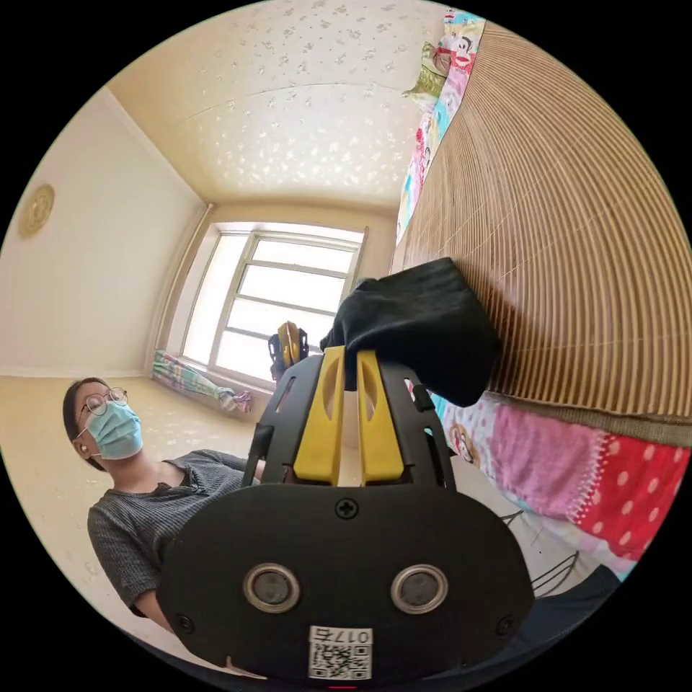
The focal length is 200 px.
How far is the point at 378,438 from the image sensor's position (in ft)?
0.228

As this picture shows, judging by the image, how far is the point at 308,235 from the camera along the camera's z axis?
191.4cm

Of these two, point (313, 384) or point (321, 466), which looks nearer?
point (321, 466)

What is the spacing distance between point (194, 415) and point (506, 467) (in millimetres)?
2015

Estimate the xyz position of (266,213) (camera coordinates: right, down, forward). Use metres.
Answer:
(-0.864, -1.557, 1.814)

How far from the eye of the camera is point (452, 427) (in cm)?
21.4

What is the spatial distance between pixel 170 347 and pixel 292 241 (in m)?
1.931

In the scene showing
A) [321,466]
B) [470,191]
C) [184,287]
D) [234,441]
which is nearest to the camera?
[321,466]

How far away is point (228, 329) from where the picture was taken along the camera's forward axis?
199.2 centimetres

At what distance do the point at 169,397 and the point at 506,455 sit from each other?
2.395 m

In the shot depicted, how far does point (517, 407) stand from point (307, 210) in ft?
7.550

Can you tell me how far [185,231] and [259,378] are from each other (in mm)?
2096

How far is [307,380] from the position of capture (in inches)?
3.67

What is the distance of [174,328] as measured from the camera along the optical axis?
1914 millimetres

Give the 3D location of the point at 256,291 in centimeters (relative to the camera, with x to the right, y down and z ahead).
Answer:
(-94.7, -67.7, 200.3)

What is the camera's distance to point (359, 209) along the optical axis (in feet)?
5.585

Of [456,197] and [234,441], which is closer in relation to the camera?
[456,197]

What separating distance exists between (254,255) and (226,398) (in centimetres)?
159.1

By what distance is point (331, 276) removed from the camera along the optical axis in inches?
75.23

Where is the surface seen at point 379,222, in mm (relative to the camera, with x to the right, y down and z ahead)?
(335, -1263, 1682)

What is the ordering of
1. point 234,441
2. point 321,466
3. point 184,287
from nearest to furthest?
1. point 321,466
2. point 234,441
3. point 184,287

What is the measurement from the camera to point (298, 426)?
0.239 ft
